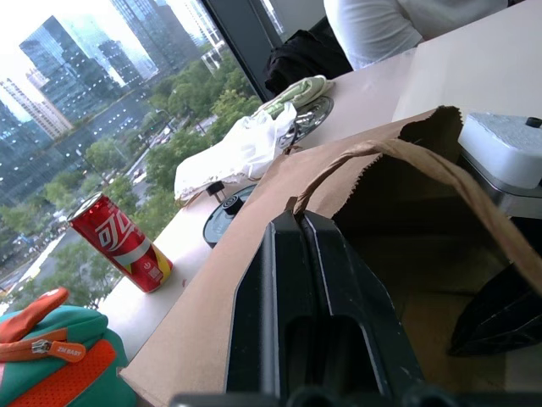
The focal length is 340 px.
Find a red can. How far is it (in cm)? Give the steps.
Position in the image: (98, 220)
Opposite edges: (82, 204), (162, 282)
Size in the image = √((162 - 82)² + (282 - 204)²) = 112 px
Real size ≈ 14.8 cm
Depth = focal length · real size / size in the image = 340 · 14.8 / 112 = 44.9 cm
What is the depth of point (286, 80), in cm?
85.8
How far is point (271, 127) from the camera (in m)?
0.575
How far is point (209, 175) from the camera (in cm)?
59.7
